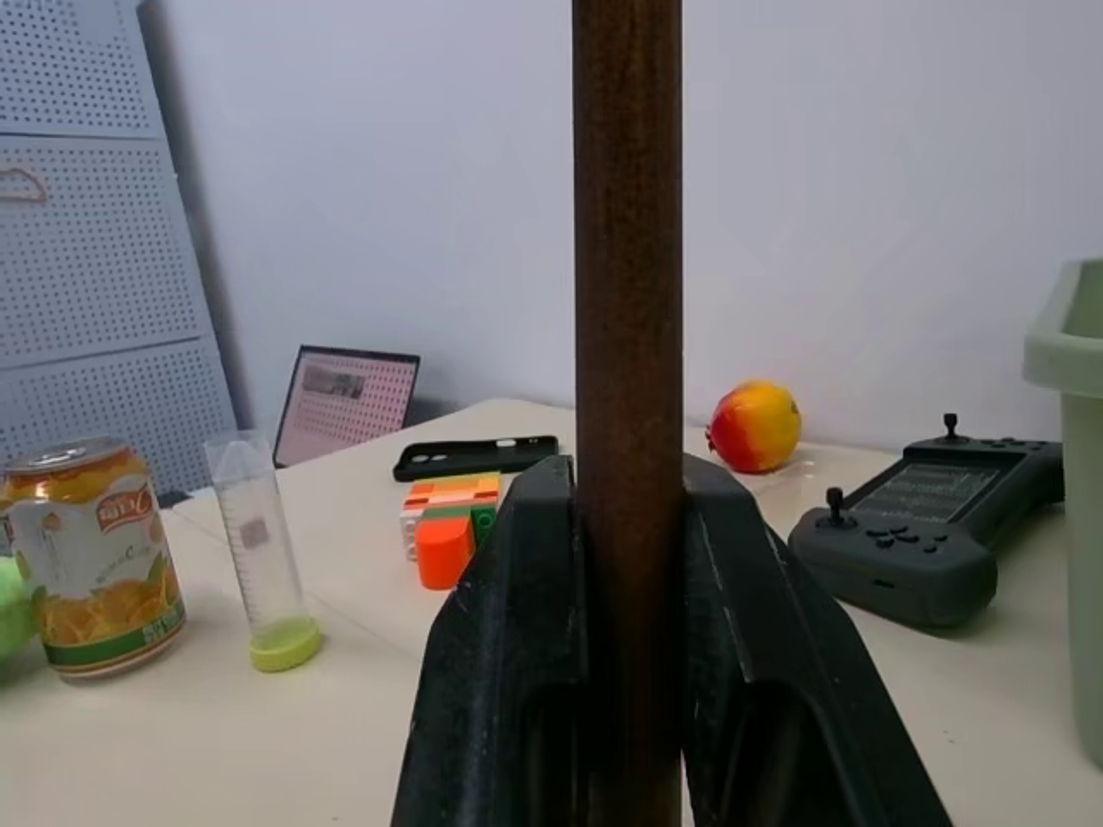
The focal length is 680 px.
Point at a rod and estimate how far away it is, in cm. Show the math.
Location: (626, 38)
Edge pixels: (577, 413), (680, 413)
Size in the image = 680 - 577 = 103 px
True size ≈ 1.1 cm
Distance = focal length * true size / size in the image = 680 * 1.1 / 103 = 7.3 cm
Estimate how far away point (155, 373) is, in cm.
128.9
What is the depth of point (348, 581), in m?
0.434
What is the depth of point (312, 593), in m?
0.424
